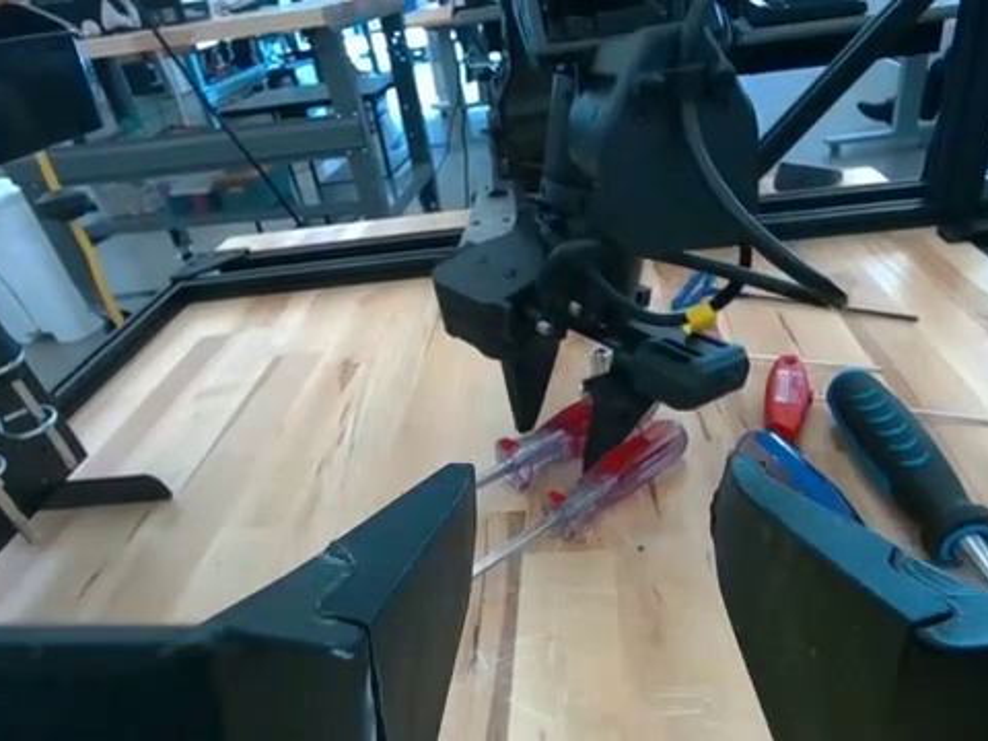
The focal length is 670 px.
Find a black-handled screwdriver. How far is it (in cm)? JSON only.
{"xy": [894, 449], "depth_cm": 32.0}
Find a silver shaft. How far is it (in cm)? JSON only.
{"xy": [976, 554], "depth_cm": 28.0}
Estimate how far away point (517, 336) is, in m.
0.295
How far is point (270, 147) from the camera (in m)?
2.040
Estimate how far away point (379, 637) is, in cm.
5.9
